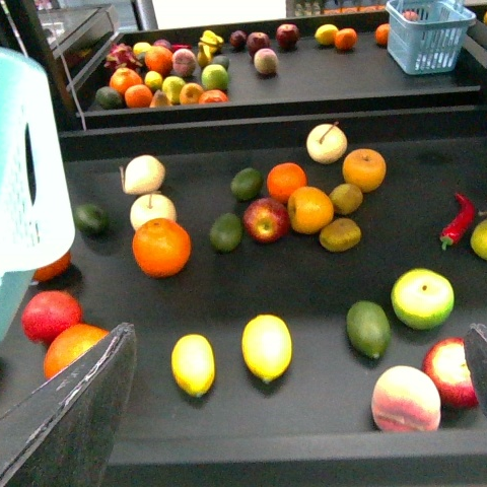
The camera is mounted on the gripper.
Operator: Would you say the lemon near (267, 347) is less than 30 inches from the gripper's fingertips? (Y/N)
Robot: Y.
